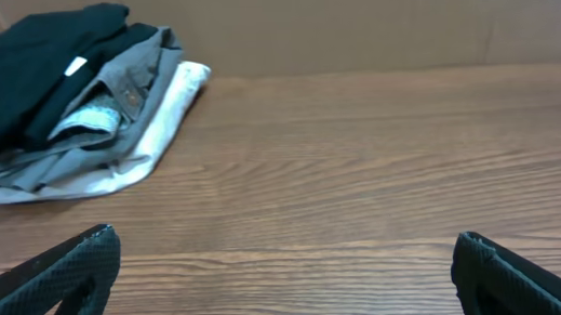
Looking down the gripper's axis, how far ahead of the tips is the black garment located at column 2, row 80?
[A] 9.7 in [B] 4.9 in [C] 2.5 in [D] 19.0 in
[A]
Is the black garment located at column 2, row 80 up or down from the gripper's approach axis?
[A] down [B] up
[A]
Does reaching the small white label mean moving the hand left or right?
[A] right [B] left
[B]
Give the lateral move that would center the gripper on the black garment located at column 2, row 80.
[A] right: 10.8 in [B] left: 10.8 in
[B]
